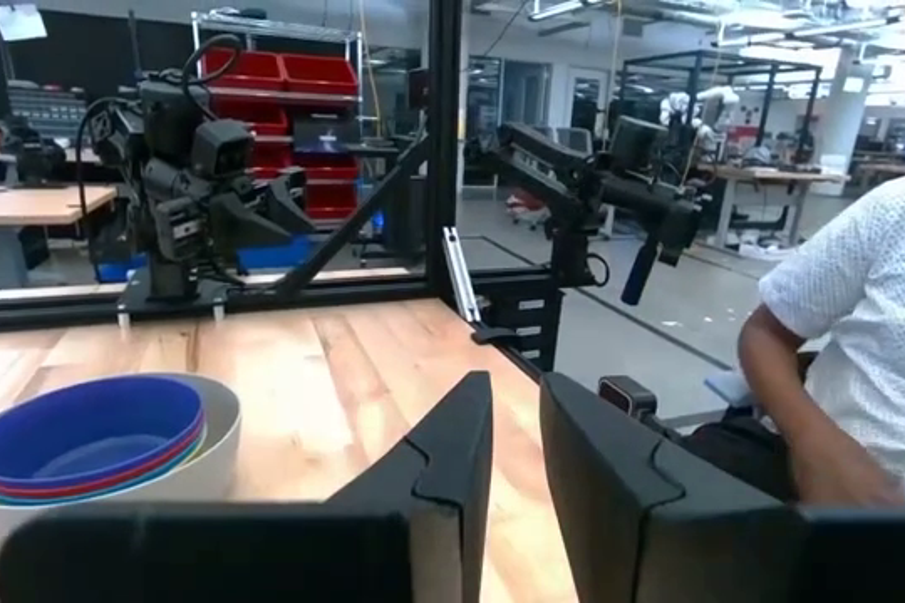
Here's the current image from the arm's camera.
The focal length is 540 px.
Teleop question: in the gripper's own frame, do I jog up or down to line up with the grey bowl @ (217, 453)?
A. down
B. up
A
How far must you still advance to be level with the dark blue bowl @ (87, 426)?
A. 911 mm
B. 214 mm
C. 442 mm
B
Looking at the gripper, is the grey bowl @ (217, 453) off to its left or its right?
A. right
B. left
B
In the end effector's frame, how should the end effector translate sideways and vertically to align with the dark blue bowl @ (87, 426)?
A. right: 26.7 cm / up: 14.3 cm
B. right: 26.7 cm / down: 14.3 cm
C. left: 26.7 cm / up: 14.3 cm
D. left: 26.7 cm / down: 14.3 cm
D
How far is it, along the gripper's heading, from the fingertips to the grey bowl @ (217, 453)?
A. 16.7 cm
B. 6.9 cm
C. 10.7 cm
A
